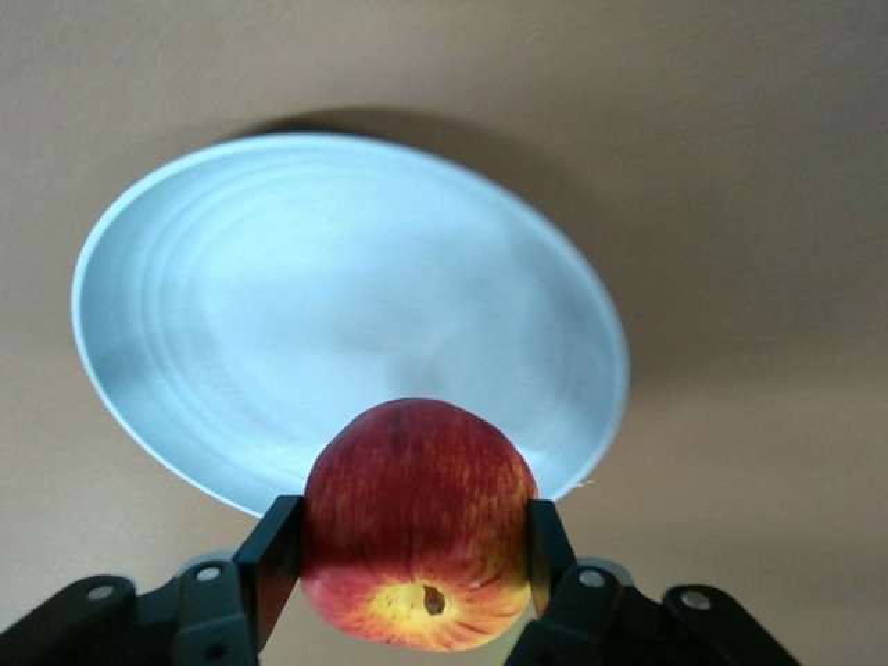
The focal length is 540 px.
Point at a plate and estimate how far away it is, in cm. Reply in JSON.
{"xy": [279, 285], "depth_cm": 19.8}
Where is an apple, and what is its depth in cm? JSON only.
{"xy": [421, 491], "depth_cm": 13.7}
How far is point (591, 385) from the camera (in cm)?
19.8
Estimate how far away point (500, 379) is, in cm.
21.8
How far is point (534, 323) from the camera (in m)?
0.20
